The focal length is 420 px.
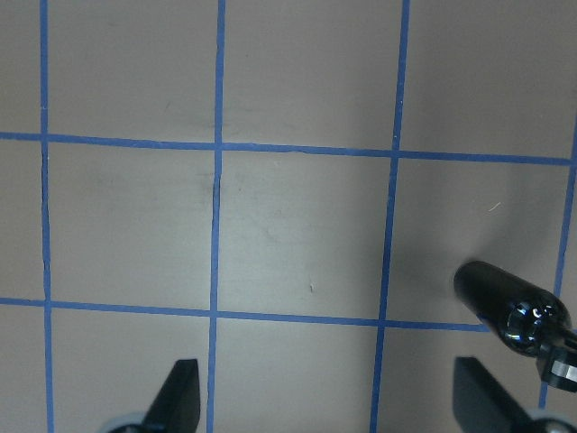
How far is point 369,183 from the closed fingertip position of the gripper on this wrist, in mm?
436

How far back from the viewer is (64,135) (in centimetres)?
57.6

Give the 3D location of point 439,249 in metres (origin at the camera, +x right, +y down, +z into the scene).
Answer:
(0.205, 0.047, 0.582)

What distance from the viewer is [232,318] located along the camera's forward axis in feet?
1.974

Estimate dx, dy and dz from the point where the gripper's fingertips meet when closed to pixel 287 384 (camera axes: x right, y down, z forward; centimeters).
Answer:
(-1.9, 18.9, 45.1)

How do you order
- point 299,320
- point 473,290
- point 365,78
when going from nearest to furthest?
point 473,290, point 365,78, point 299,320

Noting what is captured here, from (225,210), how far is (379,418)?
37.8 cm

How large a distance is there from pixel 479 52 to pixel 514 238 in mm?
256

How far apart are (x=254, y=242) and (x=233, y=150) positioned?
0.430ft

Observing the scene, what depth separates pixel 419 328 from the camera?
0.596 metres

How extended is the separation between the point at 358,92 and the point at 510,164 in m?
0.229

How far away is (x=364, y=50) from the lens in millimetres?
553

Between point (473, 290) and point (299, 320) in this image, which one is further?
point (299, 320)

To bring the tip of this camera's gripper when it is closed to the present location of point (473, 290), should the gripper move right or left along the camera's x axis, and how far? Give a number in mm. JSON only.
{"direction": "right", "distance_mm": 210}

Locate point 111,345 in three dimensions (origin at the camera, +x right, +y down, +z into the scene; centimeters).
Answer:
(-26.6, 19.1, 61.1)

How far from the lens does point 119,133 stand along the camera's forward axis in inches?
22.60

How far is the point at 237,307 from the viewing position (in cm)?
59.9

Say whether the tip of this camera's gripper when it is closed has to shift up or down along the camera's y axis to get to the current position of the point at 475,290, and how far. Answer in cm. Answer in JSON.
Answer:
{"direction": "down", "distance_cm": 3.2}

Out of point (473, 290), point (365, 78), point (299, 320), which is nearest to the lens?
point (473, 290)

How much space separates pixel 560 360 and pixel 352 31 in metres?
0.444

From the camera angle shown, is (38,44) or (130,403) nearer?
(38,44)

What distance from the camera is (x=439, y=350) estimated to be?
0.599m

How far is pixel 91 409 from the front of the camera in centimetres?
62.4

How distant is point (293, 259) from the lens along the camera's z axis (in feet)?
1.933

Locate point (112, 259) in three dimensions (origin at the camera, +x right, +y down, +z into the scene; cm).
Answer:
(-25.7, 6.2, 59.5)

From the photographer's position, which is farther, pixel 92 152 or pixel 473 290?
pixel 92 152

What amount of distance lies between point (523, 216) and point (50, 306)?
2.247 ft
